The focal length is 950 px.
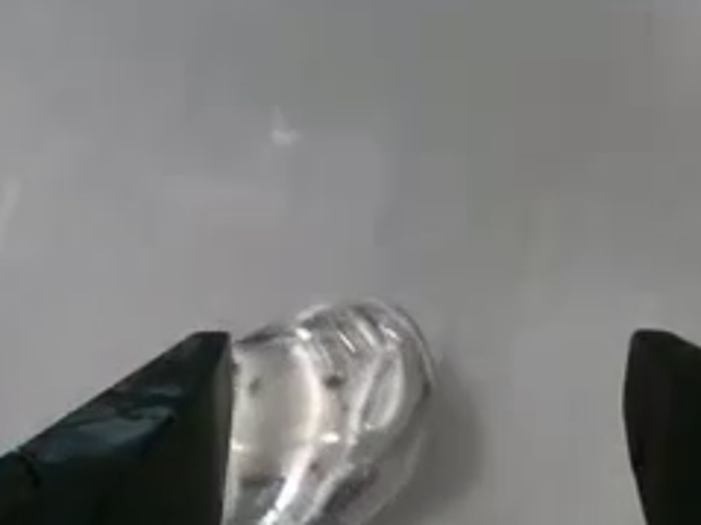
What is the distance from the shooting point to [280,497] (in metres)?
0.152

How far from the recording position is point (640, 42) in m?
0.182

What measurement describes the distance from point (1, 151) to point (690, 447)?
0.600 ft

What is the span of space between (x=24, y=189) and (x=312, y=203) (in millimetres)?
72

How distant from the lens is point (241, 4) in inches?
8.56

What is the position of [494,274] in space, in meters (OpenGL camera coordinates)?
(0.026, -0.002, -0.175)

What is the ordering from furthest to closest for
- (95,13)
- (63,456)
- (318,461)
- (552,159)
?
(95,13), (552,159), (318,461), (63,456)

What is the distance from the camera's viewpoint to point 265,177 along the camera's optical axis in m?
0.199

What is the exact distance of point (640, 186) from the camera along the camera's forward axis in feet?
0.566

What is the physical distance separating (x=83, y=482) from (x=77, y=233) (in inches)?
5.75

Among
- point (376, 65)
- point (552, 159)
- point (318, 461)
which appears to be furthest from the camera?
point (376, 65)

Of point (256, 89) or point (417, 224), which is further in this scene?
point (256, 89)

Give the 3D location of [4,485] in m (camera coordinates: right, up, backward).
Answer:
(-0.025, -0.016, -0.070)

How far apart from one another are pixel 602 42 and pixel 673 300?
0.178 ft

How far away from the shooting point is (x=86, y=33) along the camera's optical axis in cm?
23.0

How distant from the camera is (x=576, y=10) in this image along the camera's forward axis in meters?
0.190

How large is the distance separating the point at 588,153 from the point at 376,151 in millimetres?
42

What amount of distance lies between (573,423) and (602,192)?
0.141 ft

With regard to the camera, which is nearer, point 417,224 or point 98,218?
point 417,224

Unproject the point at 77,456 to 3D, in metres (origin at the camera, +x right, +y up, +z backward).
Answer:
(-0.021, -0.015, -0.074)

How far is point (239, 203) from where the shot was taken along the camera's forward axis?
0.651ft

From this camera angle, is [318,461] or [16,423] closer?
[318,461]

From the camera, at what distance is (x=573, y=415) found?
0.532 ft
